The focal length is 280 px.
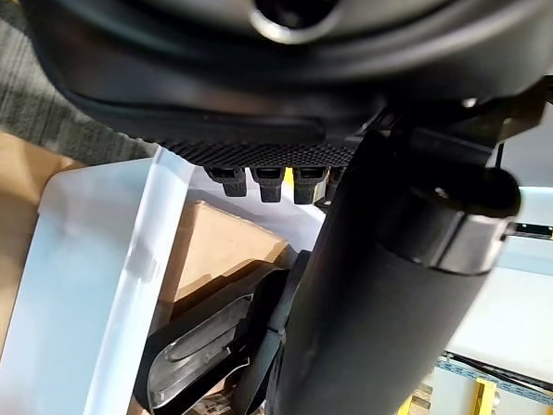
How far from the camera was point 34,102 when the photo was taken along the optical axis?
54.0cm

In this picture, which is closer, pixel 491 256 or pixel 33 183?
pixel 491 256

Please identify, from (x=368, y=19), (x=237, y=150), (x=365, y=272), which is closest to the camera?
(x=368, y=19)

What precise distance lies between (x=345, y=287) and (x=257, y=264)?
1.421 feet

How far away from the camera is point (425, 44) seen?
0.044 metres

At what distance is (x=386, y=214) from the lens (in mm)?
60

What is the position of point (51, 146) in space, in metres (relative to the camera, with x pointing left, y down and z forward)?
(0.431, -0.116, 0.566)

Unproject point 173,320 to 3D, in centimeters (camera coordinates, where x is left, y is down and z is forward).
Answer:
(13.2, 14.5, 35.8)

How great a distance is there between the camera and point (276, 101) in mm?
56

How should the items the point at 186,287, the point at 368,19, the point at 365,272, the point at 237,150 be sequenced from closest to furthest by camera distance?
the point at 368,19 < the point at 365,272 < the point at 237,150 < the point at 186,287

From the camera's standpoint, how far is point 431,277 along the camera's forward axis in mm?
61

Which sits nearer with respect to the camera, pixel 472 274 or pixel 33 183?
pixel 472 274

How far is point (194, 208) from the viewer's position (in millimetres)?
394

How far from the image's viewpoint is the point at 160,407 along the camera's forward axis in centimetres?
34.6

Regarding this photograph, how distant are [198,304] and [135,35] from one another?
384 millimetres

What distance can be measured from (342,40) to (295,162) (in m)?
0.059

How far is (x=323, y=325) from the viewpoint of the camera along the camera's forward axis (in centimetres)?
7.9

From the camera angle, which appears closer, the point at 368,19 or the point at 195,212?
the point at 368,19

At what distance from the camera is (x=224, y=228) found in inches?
16.37

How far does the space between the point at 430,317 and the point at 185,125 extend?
2.88 inches

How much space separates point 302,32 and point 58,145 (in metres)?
0.689

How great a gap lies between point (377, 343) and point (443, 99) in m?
0.060

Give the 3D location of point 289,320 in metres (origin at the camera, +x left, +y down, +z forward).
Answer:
(-0.005, 0.040, 0.097)
